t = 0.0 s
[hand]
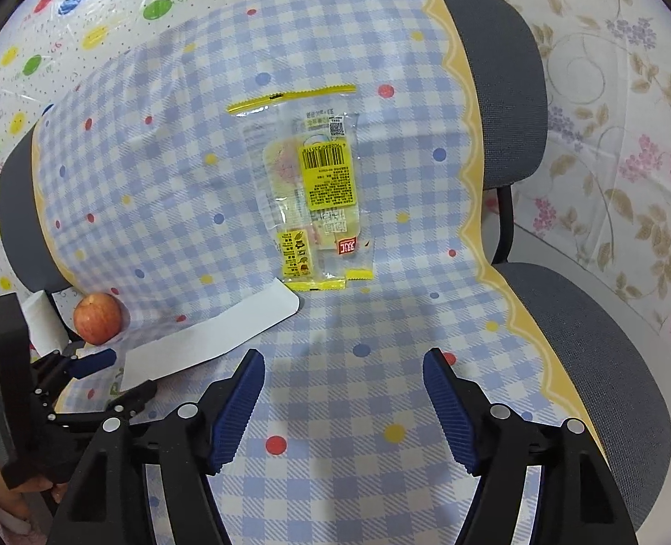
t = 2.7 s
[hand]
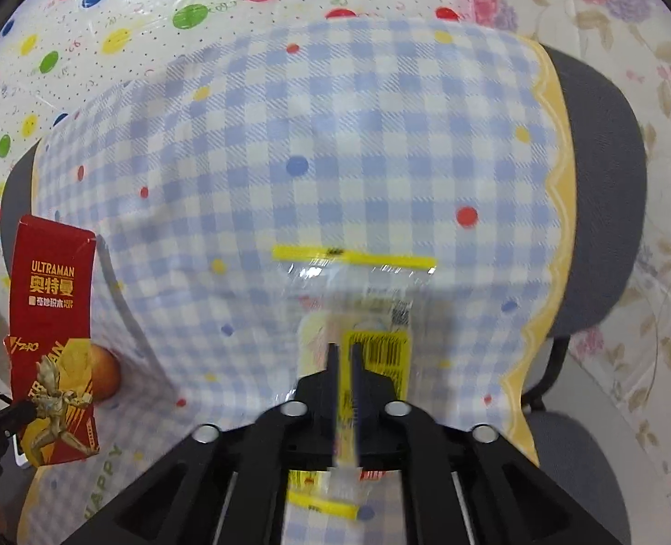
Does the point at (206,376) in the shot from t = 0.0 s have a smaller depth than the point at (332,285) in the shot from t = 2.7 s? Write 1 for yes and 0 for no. 0
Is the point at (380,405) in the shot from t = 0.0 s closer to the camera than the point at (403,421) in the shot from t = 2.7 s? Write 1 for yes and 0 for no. 0
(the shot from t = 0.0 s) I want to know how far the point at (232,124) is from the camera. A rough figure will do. about 9 inches
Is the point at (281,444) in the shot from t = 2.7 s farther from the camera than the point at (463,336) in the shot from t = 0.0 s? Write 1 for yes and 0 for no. 0
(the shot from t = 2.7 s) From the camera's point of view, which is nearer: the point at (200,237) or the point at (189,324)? the point at (200,237)
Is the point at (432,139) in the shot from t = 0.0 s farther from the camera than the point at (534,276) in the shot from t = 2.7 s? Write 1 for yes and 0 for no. 1
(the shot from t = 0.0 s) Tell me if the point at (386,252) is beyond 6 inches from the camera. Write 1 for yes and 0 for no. 1
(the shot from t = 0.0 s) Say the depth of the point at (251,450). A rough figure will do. about 7 inches
